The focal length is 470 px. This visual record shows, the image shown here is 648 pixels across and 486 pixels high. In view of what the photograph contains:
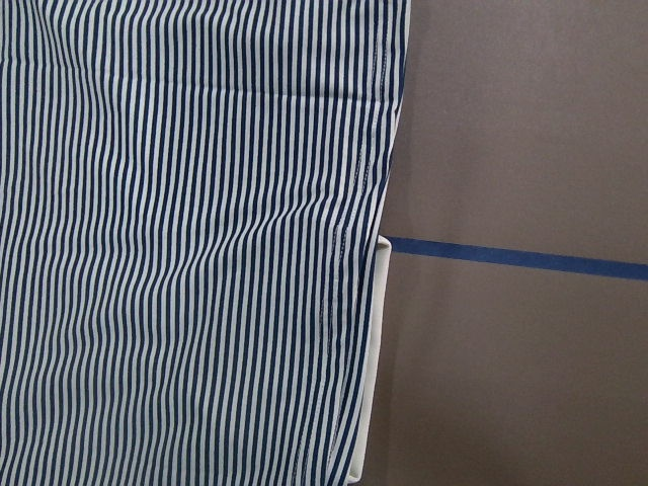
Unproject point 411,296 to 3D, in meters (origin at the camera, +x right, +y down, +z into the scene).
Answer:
(0.056, 0.035, 0.302)

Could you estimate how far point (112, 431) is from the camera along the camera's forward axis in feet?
1.06

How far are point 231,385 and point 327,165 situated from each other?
6.28 inches

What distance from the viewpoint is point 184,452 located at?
31.4 centimetres

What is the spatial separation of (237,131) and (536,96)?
0.19 m

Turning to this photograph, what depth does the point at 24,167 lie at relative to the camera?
1.078ft

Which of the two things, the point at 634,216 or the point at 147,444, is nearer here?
the point at 634,216

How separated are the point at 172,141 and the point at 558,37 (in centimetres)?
25.9

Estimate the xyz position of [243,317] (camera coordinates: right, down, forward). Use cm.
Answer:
(-5.4, 5.0, 31.1)

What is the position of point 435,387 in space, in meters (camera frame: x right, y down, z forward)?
(0.071, 0.093, 0.300)

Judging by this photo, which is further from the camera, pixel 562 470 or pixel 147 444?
pixel 147 444

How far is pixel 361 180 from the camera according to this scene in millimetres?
307

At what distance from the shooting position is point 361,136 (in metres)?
0.31

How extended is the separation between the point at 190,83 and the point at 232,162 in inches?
2.40

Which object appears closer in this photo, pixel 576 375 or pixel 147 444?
pixel 576 375

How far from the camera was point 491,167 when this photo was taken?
298 millimetres

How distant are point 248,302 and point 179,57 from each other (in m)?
0.17

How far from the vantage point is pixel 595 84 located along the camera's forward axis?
29.2 centimetres

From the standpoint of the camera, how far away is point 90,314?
324mm

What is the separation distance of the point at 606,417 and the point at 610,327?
0.183ft

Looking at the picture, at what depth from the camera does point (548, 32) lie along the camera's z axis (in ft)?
0.97
